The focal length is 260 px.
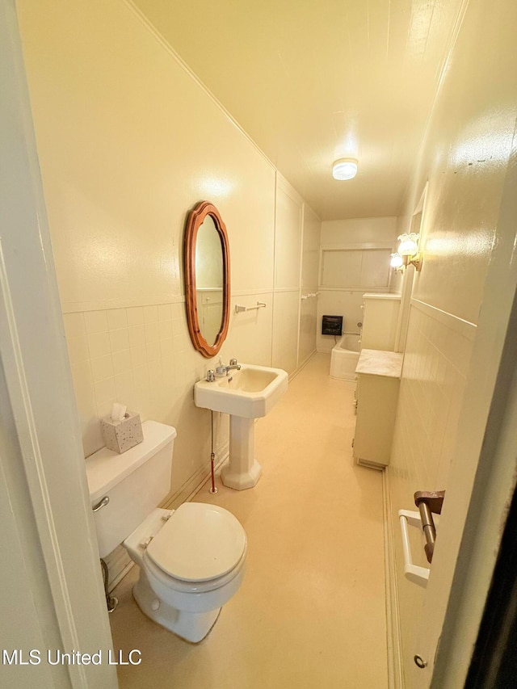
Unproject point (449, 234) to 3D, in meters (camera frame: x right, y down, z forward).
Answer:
(0.71, -0.41, 0.97)

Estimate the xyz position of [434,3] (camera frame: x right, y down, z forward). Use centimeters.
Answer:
(72, -139, 106)

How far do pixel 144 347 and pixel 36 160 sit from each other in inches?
37.1

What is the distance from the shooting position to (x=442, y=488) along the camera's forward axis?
0.73 metres

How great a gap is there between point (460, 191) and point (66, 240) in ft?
4.51

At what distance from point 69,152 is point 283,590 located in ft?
6.78

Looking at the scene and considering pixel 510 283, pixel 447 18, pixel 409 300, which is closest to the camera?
pixel 510 283

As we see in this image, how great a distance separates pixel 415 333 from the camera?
148 cm

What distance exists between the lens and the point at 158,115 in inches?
49.6

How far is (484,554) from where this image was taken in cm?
28

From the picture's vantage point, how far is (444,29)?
116cm

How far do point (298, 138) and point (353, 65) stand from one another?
29.4 inches

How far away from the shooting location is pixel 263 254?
2553 millimetres

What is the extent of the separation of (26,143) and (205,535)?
1309 millimetres

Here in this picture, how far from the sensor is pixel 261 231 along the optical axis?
246 cm

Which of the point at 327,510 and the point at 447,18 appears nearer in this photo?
the point at 447,18

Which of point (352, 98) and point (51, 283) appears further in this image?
point (352, 98)

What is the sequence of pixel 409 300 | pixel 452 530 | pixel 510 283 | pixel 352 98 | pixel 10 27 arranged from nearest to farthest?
pixel 510 283
pixel 452 530
pixel 10 27
pixel 352 98
pixel 409 300

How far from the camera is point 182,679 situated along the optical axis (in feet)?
3.17

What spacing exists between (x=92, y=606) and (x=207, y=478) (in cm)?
133

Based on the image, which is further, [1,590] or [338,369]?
[338,369]

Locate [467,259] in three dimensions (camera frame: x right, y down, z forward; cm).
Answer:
(60, -24, 74)

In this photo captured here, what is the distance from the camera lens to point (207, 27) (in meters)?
1.18
